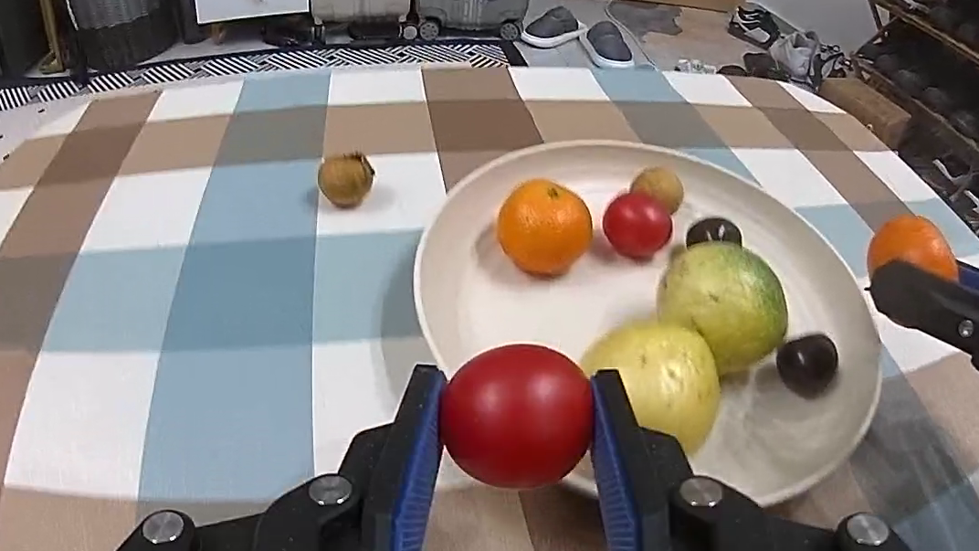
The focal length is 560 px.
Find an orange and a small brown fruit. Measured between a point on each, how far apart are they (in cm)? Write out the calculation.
Orange: at (543, 224), depth: about 22.7 cm
Small brown fruit: at (346, 178), depth: about 25.8 cm
Offset across the image: about 9.4 cm
Depth offset = 25.8 - 22.7 = 3.1 cm
Straight-line distance = sqrt(offset across the image^2 + depth offset^2) = sqrt(9.4^2 + 3.1^2) = 9.9 cm
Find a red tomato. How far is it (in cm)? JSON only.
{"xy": [519, 406], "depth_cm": 10.5}
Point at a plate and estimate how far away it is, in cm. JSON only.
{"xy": [772, 442], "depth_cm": 18.8}
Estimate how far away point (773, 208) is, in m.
0.270
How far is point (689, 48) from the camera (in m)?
1.780
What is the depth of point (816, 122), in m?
0.422
